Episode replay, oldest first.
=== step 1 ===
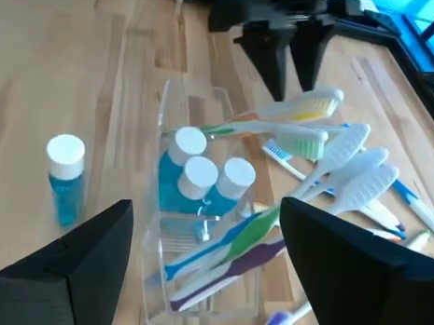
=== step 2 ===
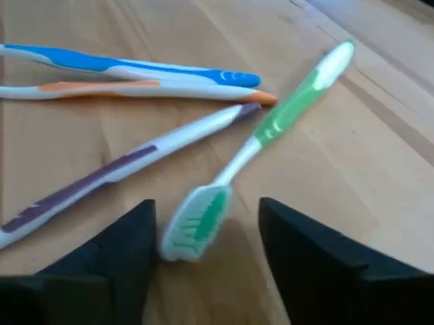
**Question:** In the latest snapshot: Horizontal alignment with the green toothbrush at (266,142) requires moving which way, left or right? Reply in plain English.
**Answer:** Pretty sure it's right.

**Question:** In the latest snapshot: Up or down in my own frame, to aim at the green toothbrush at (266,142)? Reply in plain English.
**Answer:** That's a move up.

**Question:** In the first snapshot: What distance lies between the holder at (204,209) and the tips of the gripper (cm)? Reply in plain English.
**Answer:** 9.2 cm from the fingertips.

